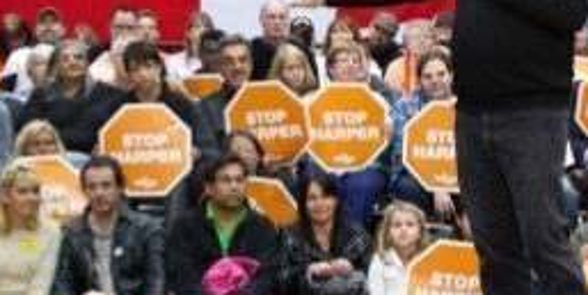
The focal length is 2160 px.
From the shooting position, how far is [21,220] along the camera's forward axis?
9.35 meters

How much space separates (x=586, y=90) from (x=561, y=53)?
4.57 m

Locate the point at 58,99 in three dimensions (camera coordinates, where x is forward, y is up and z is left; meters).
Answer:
(11.08, 0.24, 1.19)

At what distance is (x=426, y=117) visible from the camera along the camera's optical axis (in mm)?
9999

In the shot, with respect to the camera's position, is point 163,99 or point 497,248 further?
point 163,99

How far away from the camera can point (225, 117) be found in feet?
35.3

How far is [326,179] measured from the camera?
380 inches

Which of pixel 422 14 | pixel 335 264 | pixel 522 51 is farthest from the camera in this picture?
pixel 422 14

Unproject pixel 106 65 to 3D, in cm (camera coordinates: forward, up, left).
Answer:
(1210, 46, 104)

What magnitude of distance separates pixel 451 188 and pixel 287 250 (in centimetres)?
104

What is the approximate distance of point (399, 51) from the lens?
42.9ft

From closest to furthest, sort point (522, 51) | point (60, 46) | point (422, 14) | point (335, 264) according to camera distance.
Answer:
point (522, 51) < point (335, 264) < point (60, 46) < point (422, 14)

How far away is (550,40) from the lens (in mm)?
5929

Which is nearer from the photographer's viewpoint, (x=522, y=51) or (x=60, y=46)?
(x=522, y=51)

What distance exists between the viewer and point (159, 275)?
9.36 meters

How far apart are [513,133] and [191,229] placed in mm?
3663

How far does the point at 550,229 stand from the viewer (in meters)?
6.01

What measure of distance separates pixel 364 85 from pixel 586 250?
1.69 m

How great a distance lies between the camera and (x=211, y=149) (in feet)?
34.5

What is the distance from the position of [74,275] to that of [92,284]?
0.29 ft

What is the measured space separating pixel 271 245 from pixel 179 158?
96 cm

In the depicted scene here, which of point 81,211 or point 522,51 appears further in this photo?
point 81,211

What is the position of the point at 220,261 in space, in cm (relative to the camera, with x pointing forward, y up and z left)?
(933, -49, 31)
